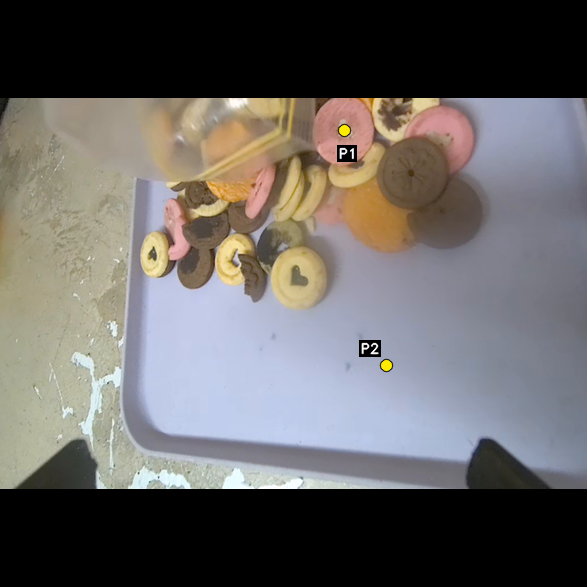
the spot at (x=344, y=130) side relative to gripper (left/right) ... Right
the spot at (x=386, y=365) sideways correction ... 2 in right
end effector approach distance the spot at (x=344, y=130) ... 5 in
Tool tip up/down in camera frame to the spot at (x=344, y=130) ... Up
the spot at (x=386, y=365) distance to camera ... 7 in
